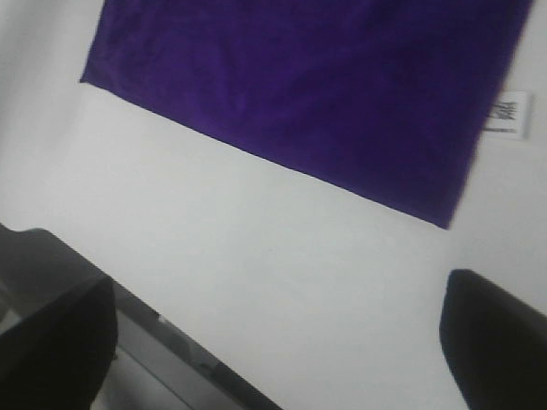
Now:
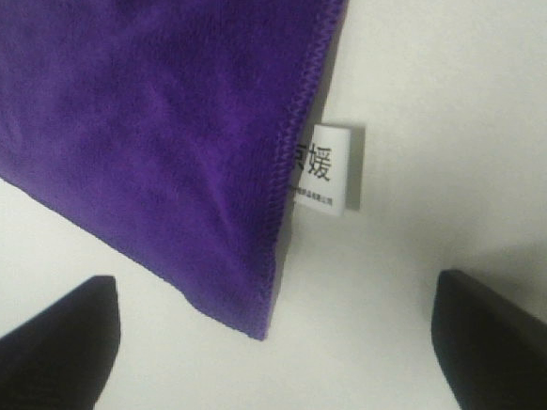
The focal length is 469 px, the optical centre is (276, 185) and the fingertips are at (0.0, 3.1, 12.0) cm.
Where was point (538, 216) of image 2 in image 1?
out of view
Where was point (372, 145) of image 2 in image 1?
[539, 104]
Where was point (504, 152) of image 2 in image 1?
out of view
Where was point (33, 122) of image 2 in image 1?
[261, 97]
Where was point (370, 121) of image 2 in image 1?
[539, 92]
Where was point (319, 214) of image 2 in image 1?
[501, 142]
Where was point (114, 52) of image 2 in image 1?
[355, 52]
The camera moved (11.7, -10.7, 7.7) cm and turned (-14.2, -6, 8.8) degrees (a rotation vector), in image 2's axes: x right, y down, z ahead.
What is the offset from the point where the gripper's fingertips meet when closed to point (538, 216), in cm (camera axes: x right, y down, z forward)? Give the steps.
Match in image 1: out of view, so can't triangulate
Estimated depth ≈ 10.5 cm
Right of the camera = (x - centre x) × depth / focal length = (538 - 276) × 10.5 / 469 = 5.9 cm
Down from the camera = (y - centre y) × depth / focal length = (216 - 185) × 10.5 / 469 = 0.7 cm
From the fingertips = (right, down, depth) - fingertips = (5.9, 0.7, 10.5) - (0.0, 3.1, 12.0) = (5.9, -2.4, -1.5) cm
Between the fingers? no
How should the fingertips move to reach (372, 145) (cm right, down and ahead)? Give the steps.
Match in image 1: (539, 104)
Lens distortion: small
With the camera's turn undone = (539, 104) rotated by (14.2, 6, -8.8) degrees = (609, -86)
Parallax in x = 609 - 372 = 237 px
Pixels from centre = 609 - 276 = 333 px
Depth = (focal length × move right - pixels from centre × move ahead) / parallax = (469 × 11.7 - 333 × 7.7) / 237 = (5487.3 - 2564.1) / 237 = 2923.2 / 237 = 12.3 cm
Right of the camera = (x - centre x) × depth / focal length = (372 - 276) × 12.3 / 469 = 2.5 cm
Down from the camera = (y - centre y) × depth / focal length = (145 - 185) × 12.3 / 469 = -1.0 cm
From the fingertips = (right, down, depth) - fingertips = (2.5, -1.0, 12.3) - (0.0, 3.1, 12.0) = (2.5, -4.1, 0.3) cm
Between the fingers? no
